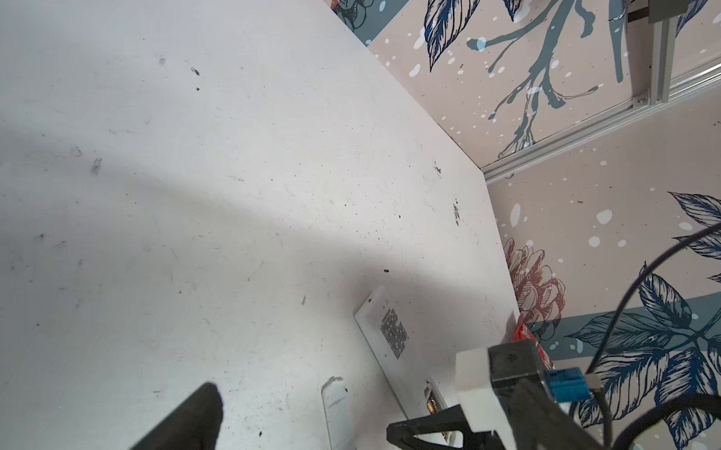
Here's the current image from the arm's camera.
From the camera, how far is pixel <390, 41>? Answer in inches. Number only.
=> 22
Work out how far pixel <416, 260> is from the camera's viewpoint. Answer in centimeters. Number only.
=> 42
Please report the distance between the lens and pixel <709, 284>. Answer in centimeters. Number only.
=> 57
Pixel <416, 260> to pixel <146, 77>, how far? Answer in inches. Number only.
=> 13
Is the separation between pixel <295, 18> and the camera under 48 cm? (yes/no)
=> Yes
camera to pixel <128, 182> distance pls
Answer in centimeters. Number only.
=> 18
